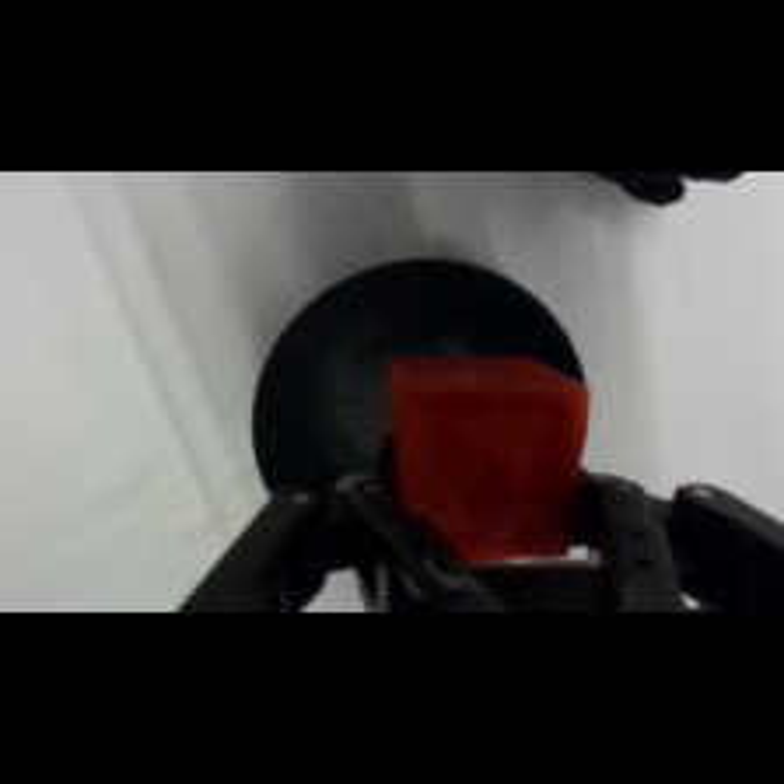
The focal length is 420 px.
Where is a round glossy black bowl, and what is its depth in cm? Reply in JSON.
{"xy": [320, 418], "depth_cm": 26.1}
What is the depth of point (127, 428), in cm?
26.7
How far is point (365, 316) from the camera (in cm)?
24.2
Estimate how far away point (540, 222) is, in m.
0.25
